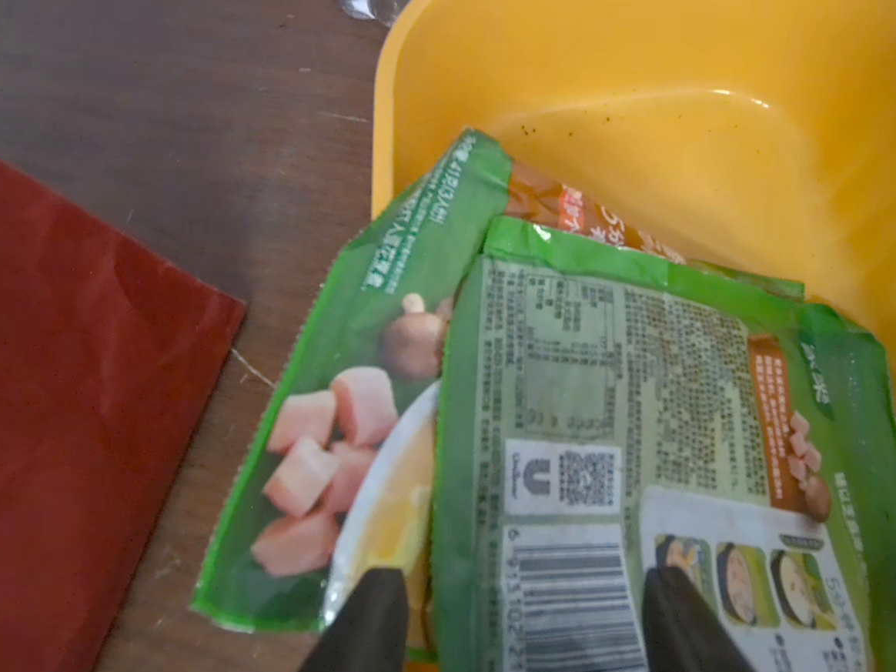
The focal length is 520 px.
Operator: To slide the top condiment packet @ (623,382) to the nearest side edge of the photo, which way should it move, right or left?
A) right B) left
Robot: A) right
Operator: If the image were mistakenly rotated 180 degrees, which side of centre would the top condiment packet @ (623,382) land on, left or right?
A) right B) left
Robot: B) left
